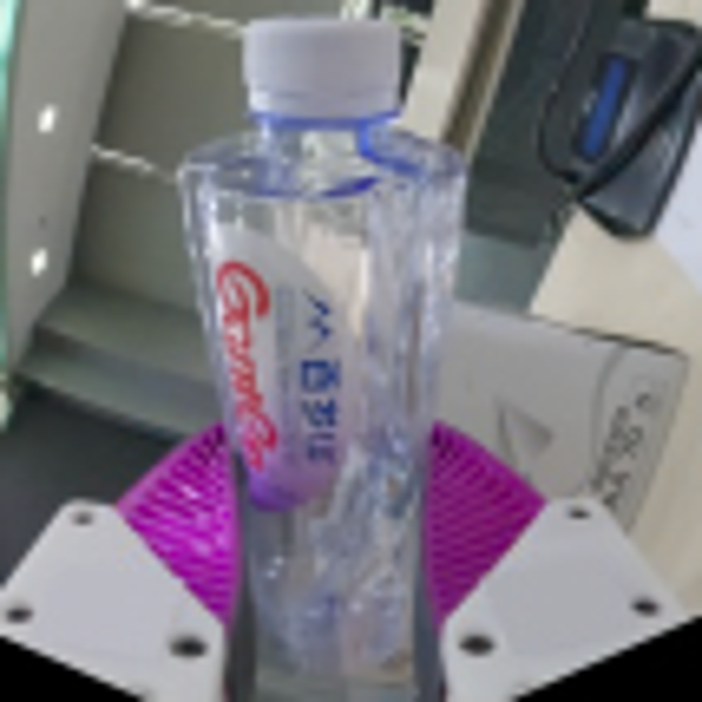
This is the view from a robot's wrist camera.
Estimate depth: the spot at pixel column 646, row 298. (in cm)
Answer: About 45.1 centimeters.
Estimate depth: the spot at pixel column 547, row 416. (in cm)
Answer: About 36.4 centimeters.
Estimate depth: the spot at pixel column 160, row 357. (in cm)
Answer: About 458.8 centimeters.
